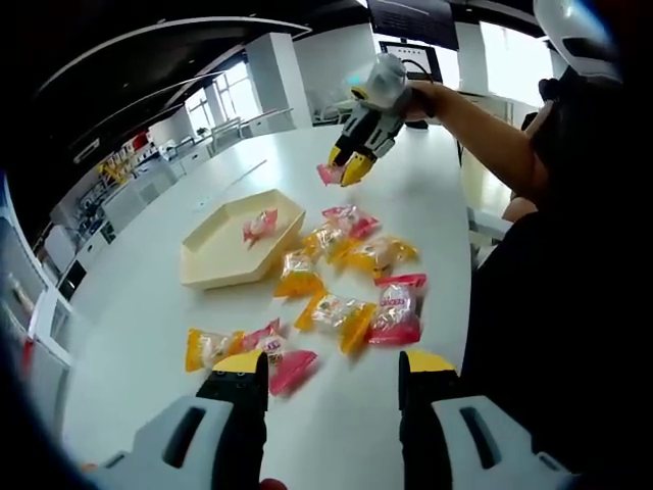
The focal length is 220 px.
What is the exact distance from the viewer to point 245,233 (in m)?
0.289

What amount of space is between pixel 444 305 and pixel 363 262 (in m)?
0.093

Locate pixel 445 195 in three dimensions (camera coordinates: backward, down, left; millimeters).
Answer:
(-310, -87, -183)

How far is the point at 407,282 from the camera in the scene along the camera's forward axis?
0.187 m

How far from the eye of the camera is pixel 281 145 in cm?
75.6

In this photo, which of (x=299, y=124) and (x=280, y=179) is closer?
(x=280, y=179)

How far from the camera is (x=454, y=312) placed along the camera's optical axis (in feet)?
0.563

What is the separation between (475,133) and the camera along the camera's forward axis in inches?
9.18

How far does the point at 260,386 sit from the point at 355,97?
321mm

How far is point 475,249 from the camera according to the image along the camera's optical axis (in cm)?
35.0

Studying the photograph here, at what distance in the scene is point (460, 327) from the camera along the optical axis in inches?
6.29

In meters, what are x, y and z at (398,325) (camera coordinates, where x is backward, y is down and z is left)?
(-0.164, 0.063, -0.054)

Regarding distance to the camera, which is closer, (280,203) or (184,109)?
(280,203)

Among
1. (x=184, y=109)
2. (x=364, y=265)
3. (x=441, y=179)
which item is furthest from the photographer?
(x=184, y=109)

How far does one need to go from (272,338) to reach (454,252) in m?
0.214

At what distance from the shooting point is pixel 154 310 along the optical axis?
0.239 m

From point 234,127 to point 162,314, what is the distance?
2653mm

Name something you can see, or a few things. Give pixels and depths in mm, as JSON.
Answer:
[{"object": "pink packet", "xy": [330, 174], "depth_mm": 293}, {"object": "cream hexagonal bowl", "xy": [219, 255], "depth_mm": 293}]
